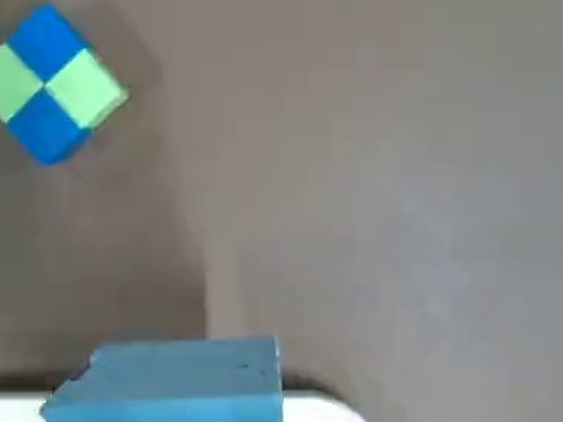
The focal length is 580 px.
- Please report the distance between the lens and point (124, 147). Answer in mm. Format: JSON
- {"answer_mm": 222}
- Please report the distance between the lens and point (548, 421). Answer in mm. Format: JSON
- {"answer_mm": 255}
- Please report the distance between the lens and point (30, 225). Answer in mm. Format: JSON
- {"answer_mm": 221}
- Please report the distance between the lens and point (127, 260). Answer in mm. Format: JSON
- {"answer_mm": 227}
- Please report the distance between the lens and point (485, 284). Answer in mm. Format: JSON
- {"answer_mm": 245}
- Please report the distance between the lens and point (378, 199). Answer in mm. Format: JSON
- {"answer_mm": 236}
